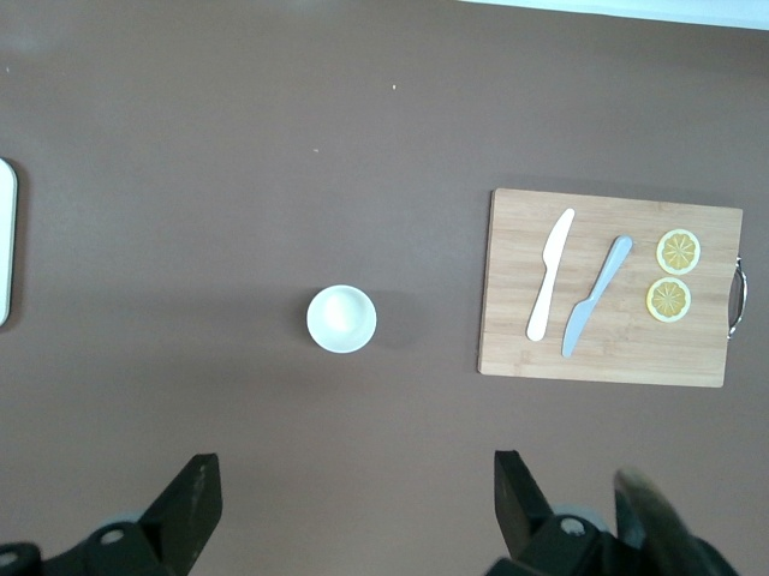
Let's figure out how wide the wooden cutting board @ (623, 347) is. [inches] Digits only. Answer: 12.7
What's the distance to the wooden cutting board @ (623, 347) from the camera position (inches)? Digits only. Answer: 23.5
